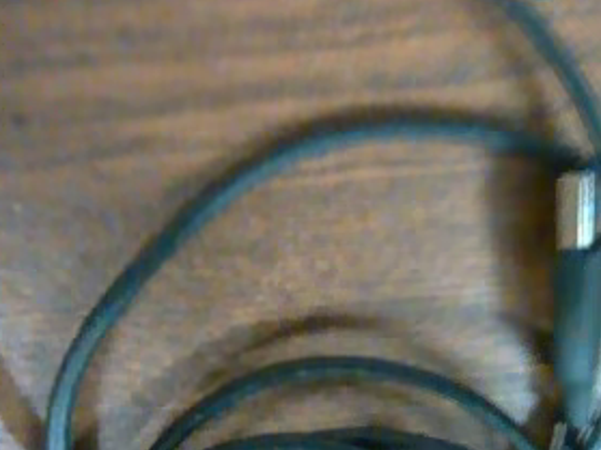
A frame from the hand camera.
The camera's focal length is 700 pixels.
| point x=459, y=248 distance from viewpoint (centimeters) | 12.7 |
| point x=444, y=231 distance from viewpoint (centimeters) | 12.6 |
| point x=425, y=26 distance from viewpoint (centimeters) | 12.0 |
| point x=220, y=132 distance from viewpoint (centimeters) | 12.4 |
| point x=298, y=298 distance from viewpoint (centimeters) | 12.9 |
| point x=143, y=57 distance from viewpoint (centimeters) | 12.2 |
